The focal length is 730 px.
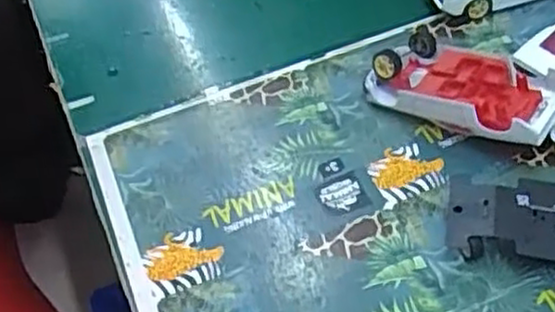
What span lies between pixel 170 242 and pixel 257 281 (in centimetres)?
6.1

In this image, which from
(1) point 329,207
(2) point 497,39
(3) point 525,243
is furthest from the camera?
(2) point 497,39

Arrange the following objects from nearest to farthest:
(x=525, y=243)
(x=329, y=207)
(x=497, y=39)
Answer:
(x=525, y=243)
(x=329, y=207)
(x=497, y=39)

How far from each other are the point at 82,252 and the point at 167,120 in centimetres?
105.9

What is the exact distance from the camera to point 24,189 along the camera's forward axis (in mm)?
1054

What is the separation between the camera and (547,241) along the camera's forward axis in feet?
1.229

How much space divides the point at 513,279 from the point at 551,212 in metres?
0.042

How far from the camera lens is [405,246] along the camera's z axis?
1.346 feet

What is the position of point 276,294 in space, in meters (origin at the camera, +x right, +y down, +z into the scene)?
(0.000, 0.077, 0.402)

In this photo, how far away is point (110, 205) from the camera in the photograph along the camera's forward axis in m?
0.480

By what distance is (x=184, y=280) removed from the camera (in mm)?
419

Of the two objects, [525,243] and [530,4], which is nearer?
[525,243]

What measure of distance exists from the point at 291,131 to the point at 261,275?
11.2cm

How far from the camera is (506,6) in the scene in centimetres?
52.3

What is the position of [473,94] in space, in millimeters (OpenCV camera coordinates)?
(122, -38, 442)

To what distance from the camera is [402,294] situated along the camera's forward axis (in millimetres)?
390

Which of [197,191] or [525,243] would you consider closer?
[525,243]

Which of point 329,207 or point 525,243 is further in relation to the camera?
point 329,207

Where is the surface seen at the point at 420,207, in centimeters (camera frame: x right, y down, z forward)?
(8.5, 3.1, 42.6)

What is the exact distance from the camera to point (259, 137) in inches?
19.09

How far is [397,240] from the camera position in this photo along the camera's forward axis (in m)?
0.414

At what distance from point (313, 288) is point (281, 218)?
0.178 feet
